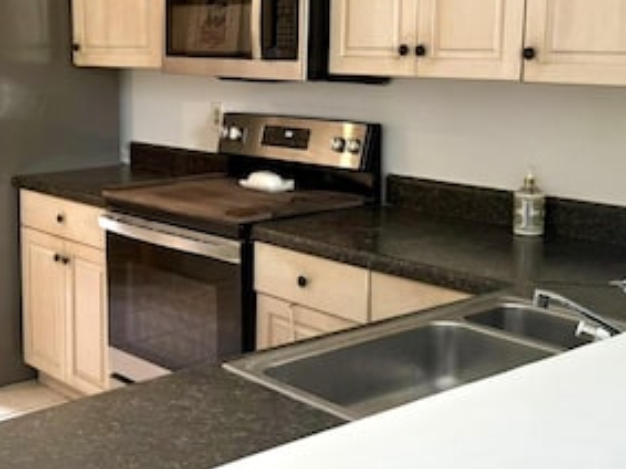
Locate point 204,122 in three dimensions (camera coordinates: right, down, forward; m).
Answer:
(-0.44, -0.46, 4.04)

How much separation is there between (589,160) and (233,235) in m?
1.03

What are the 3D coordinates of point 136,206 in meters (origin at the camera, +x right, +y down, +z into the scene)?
(-0.59, -0.09, 3.31)

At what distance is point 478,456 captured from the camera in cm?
93

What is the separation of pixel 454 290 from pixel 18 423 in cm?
129

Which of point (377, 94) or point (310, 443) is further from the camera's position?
point (377, 94)

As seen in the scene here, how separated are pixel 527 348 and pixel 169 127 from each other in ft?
8.09

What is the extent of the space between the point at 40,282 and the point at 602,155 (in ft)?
7.26

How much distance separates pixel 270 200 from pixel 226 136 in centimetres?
59

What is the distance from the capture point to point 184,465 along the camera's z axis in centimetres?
134

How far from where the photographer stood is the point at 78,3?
400 centimetres

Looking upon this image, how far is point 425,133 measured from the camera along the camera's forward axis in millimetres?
3280

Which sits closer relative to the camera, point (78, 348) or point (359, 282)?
point (359, 282)

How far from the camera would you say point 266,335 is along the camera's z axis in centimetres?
302

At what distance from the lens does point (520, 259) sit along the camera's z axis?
104 inches

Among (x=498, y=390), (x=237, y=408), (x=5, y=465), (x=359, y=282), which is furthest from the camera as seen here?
(x=359, y=282)

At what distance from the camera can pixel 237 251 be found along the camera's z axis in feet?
9.80

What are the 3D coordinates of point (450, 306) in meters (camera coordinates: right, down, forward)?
(0.29, 0.15, 2.20)

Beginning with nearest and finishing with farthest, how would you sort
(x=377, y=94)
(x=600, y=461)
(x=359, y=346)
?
(x=600, y=461), (x=359, y=346), (x=377, y=94)

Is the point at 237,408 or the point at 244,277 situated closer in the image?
the point at 237,408

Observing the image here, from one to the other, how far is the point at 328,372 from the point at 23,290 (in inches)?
101

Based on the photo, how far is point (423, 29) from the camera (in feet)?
9.29

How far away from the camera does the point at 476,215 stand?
317 cm
